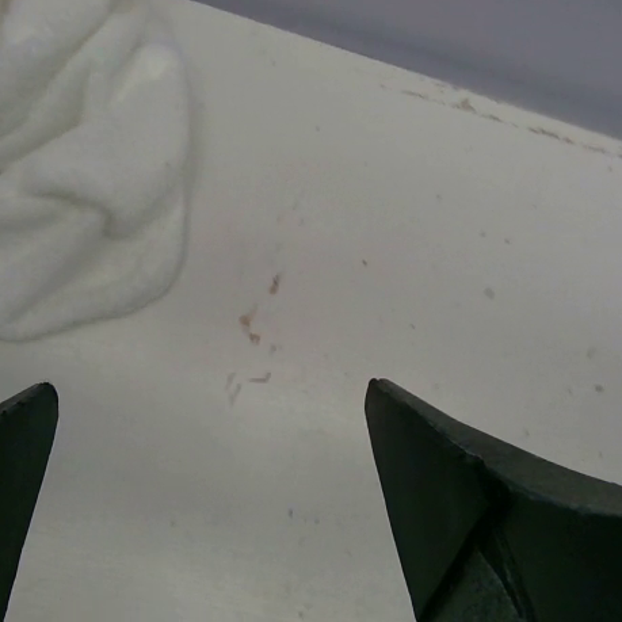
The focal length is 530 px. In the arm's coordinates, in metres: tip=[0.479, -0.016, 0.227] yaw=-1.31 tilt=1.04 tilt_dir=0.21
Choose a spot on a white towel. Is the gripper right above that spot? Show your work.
White towel: pixel (3, 175)
Where the gripper would land: (195, 397)
Gap right in the image ≈ -0.123 m
Gap up in the image ≈ 0.134 m
Image right, in the arm's axes = (cos(yaw), sin(yaw)) = (cos(-1.31), sin(-1.31)) = (0.258, -0.966)
Image up, in the arm's axes = (-sin(yaw), cos(yaw)) = (0.966, 0.258)
Move = gap right * image right + gap up * image up = -0.123 * (0.258, -0.966) + 0.134 * (0.966, 0.258) = (0.098, 0.153) m
Goal = tip + move = (0.479, -0.016) + (0.098, 0.153) = (0.577, 0.137) m
Distance to move = sqrt(0.098^2 + 0.153^2) = 0.182 m
Lined up (within 0.02 m)? 0.182 >= 0.02, so no
